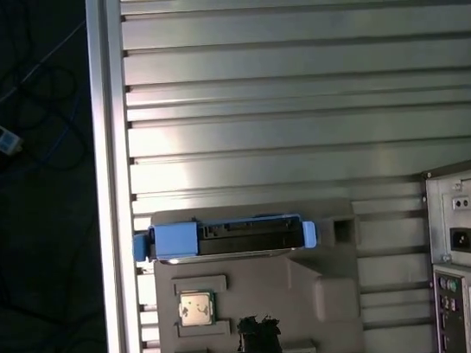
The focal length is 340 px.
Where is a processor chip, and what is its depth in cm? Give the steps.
Location: (196, 303)
Opposite edges: (179, 308), (213, 308)
Apparent size = 213 − 179 = 34 px
Real size ≈ 3.4 cm
Distance = focal length × real size ÷ apparent size = 340 × 3.4 ÷ 34 = 34.0 cm
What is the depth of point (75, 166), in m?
1.16
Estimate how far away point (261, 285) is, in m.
0.36
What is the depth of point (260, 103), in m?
0.38
